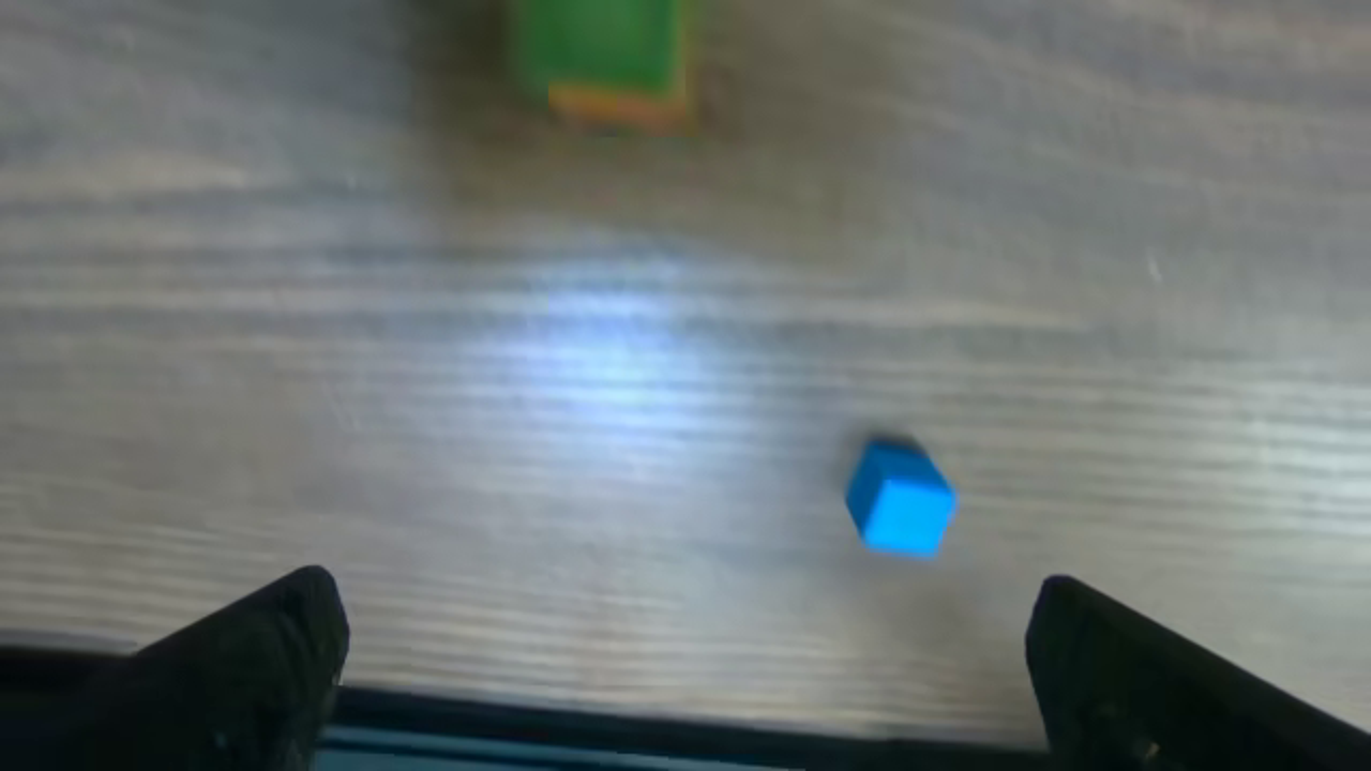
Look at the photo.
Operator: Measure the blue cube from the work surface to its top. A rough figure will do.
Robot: I'd say 26 millimetres.
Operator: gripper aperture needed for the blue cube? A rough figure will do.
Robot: The blue cube: about 34 millimetres.
